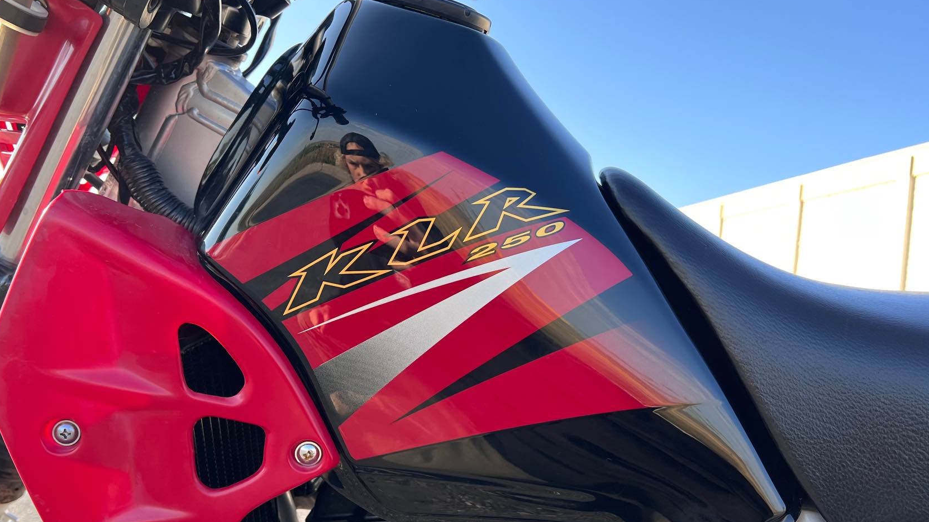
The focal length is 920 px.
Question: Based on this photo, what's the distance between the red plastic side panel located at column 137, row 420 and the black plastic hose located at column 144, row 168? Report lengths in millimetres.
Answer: 207 mm

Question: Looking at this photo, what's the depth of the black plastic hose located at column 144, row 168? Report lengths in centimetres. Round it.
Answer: 71 cm

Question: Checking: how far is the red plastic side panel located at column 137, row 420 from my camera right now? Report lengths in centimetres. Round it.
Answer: 61 cm

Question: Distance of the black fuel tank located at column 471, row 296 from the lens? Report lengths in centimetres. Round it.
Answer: 59 cm

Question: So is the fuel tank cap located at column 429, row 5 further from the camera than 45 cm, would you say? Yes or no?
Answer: yes

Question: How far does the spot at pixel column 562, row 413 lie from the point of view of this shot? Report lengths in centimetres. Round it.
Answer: 59 cm

